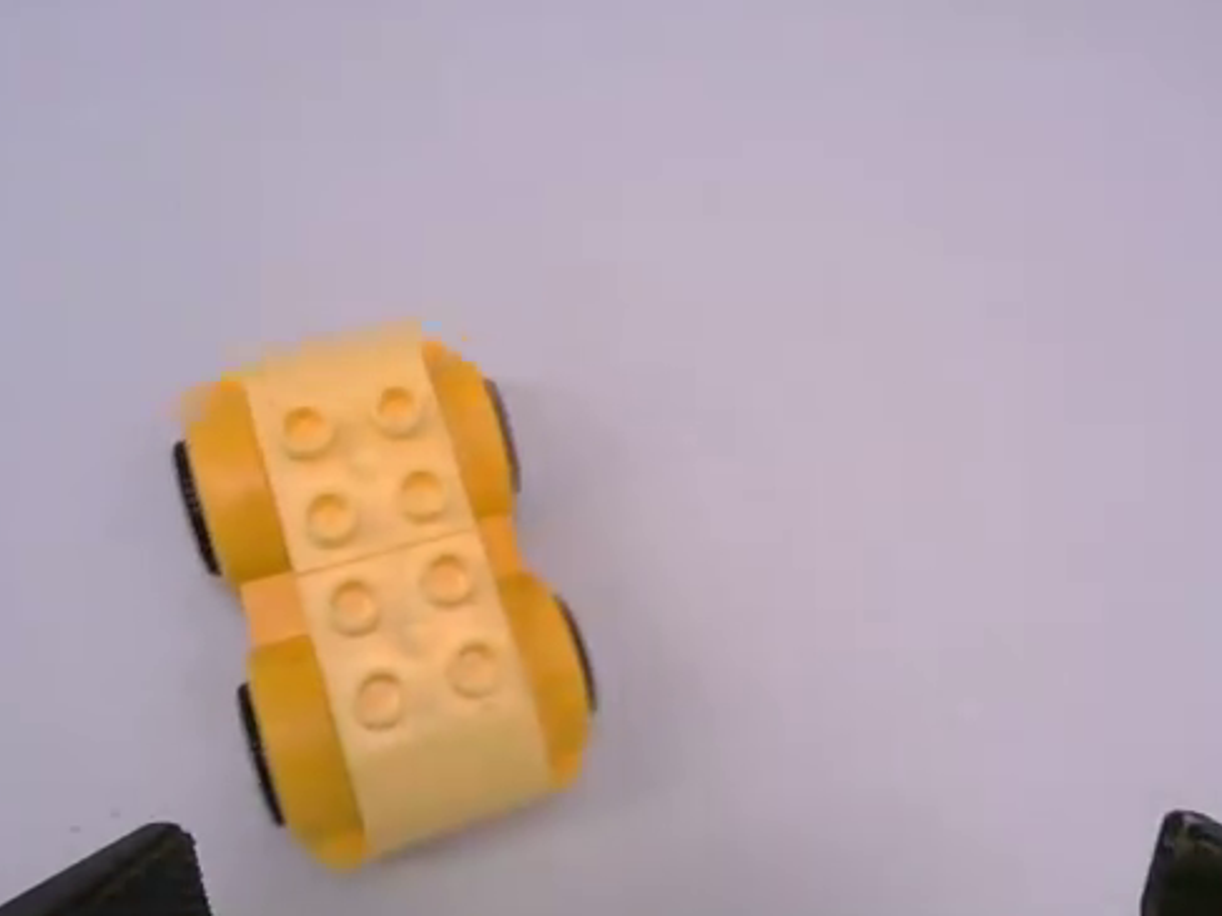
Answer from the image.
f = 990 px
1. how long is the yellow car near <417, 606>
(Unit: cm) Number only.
9.0
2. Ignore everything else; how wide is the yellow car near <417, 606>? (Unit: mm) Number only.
50
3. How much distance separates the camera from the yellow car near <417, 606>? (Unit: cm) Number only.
16.6
